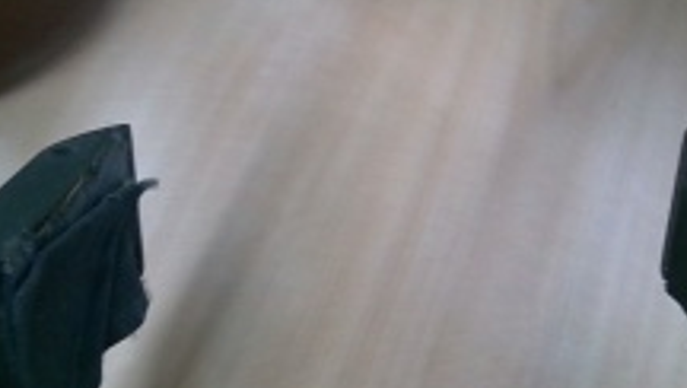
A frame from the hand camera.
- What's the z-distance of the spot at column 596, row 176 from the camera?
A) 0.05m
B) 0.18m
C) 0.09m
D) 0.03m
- B)
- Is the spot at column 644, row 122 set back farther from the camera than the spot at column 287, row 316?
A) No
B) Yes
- B)
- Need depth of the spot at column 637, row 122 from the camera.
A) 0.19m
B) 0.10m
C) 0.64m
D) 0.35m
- A)
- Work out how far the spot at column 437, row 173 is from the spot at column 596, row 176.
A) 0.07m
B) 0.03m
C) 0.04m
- C)
